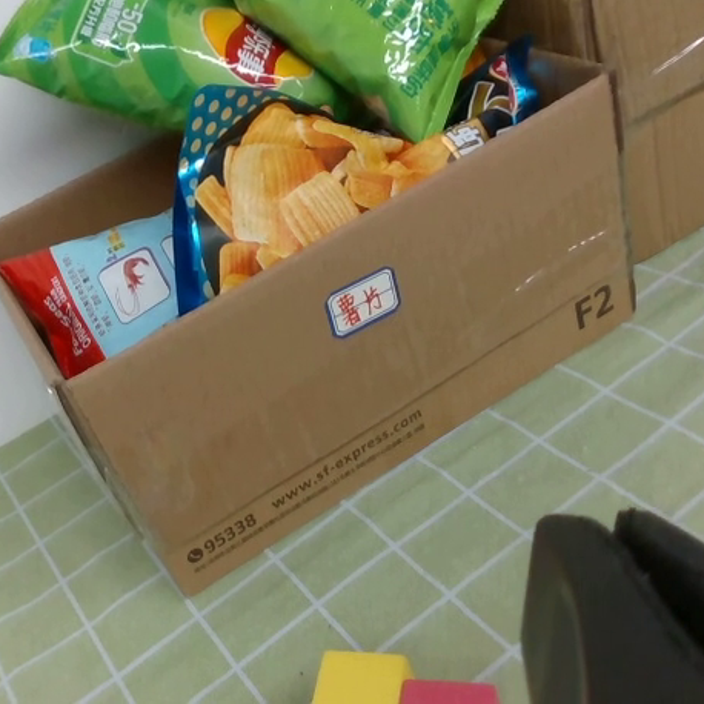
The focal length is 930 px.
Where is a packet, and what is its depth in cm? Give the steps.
Position in the image: (126, 42)
Endpoints: (26, 1), (342, 102)
Size in the image = sqrt((342 - 26)^2 + (102 - 1)^2) = 332 px
Real size: about 17.1 cm
Depth = focal length * real size / size in the image = 930 * 17.1 / 332 = 47.9 cm
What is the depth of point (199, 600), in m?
0.48
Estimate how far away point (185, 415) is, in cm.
42.4
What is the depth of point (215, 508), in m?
0.46
